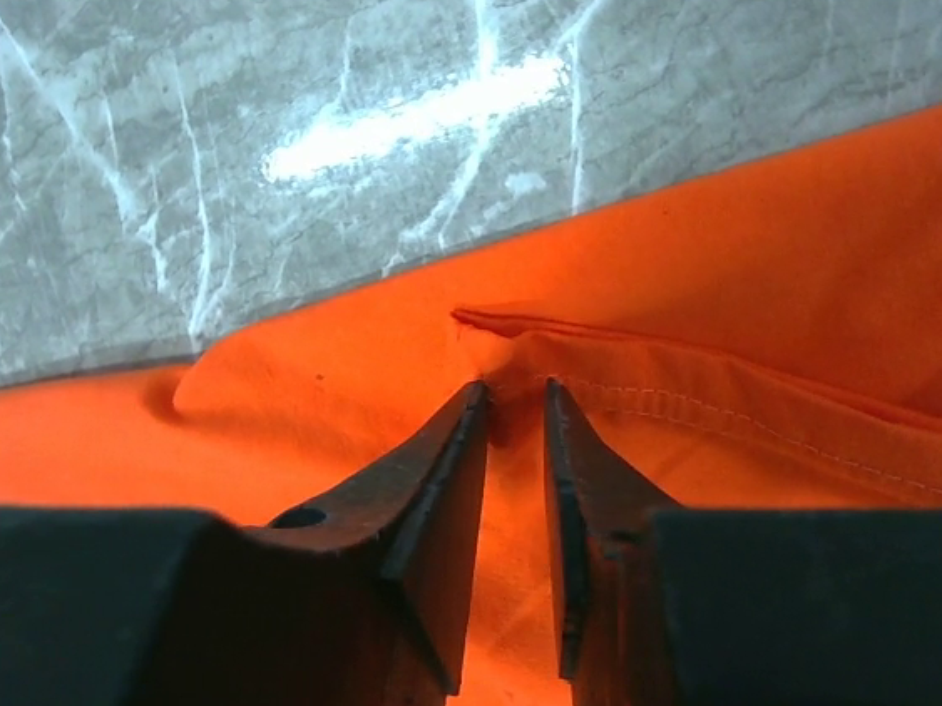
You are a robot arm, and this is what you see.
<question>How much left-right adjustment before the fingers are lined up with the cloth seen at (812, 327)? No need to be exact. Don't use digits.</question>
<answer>Right by six centimetres.</answer>
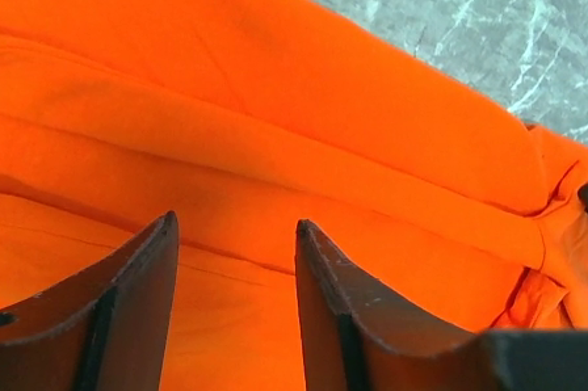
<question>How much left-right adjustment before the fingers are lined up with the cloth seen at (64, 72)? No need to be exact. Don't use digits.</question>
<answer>Left by seven centimetres.</answer>
